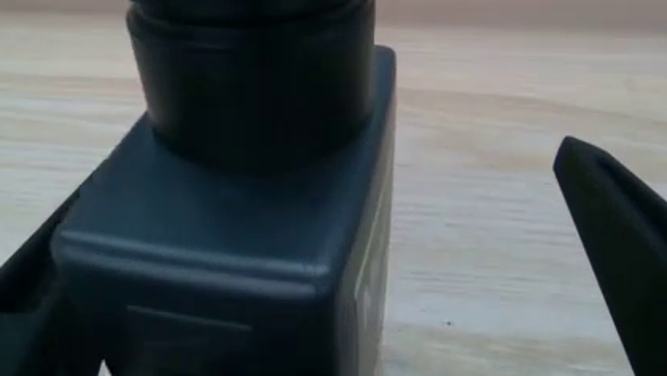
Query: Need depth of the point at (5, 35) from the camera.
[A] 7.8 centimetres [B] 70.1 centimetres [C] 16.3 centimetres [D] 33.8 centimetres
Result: D
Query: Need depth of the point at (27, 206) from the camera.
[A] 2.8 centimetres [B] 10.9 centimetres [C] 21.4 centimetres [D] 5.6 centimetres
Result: C
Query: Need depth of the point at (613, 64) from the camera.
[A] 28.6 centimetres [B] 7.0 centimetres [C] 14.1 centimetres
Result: A
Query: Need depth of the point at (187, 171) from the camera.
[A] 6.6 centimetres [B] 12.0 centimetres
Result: A
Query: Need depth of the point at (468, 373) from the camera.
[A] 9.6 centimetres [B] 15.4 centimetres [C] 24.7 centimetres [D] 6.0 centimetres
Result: B
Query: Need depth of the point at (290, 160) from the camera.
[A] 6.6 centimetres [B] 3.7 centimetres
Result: A
